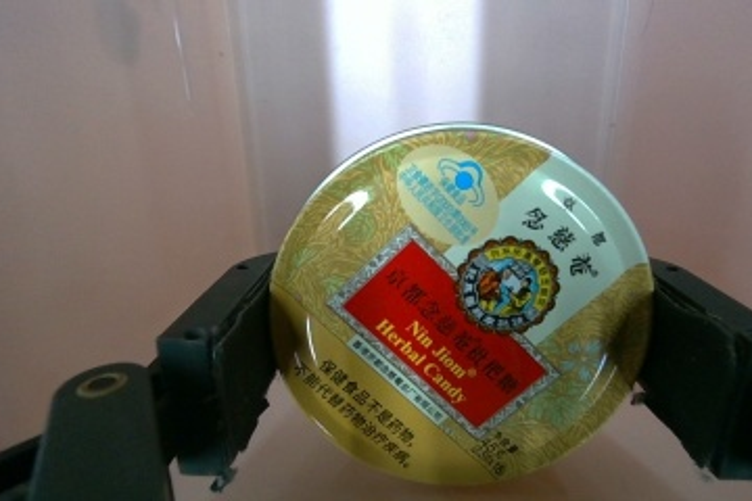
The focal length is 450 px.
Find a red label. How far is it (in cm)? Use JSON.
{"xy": [475, 366], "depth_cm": 7.3}
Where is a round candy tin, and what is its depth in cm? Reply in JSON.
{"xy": [462, 278], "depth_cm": 6.9}
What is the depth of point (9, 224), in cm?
18.6
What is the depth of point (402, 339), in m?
0.072
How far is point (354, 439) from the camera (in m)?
0.078
